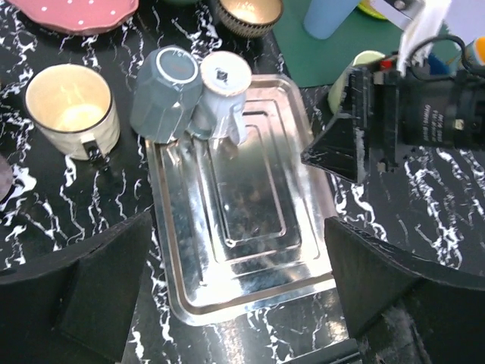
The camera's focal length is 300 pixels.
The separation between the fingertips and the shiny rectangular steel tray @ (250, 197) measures 28.0cm.
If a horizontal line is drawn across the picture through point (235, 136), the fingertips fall below it.
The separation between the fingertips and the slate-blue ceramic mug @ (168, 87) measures 22.9cm.
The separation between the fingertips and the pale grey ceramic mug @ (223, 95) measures 24.9cm.
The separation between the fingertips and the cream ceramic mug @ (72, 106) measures 34.9cm.
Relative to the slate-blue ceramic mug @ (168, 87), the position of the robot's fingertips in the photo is lower.
